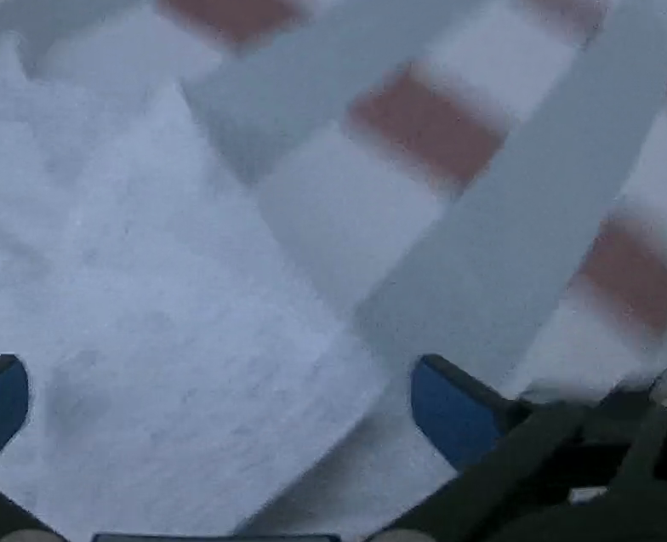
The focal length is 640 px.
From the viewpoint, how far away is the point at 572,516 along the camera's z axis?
0.229 feet

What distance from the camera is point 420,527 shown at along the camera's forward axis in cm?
7.1

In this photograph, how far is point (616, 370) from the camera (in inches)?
10.90

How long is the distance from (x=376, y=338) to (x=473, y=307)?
0.05 meters

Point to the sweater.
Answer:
[155,302]

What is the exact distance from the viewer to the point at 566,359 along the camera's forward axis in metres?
0.28

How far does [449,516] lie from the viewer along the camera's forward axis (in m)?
0.07

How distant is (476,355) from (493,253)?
5.9 centimetres

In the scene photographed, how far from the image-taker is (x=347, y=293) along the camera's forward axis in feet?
0.90

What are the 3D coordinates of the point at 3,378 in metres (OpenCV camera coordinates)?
(-0.065, 0.023, 0.112)

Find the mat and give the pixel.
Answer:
(453,30)

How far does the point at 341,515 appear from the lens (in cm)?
21.7

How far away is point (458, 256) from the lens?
299 mm

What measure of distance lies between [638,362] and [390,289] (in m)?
0.13

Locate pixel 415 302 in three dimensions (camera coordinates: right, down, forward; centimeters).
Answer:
(3.7, 1.4, 27.9)
